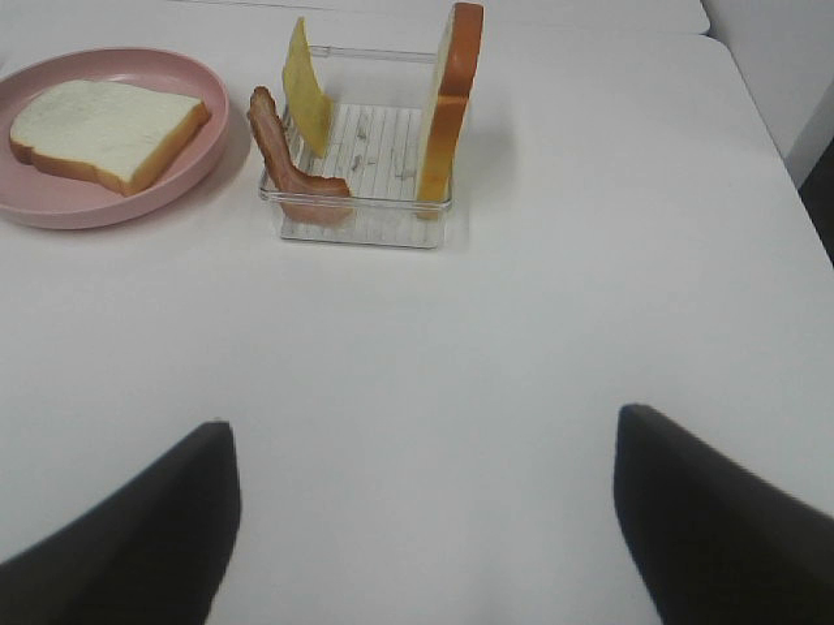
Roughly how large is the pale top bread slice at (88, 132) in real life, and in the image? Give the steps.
True size: about 13.2 cm
Edges: (16, 118), (180, 150)
Size in pixels = sqrt((180 - 16)^2 + (150 - 118)^2) = 167 px
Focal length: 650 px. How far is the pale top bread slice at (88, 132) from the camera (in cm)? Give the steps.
Depth = focal length * true size / size in pixels = 650 * 13.2 / 167 = 51.4 cm
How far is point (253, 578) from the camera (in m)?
0.328
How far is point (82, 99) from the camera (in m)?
0.533
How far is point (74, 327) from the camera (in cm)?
42.0
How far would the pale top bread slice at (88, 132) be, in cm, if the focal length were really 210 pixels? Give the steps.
Depth = focal length * true size / size in pixels = 210 * 13.2 / 167 = 16.6 cm
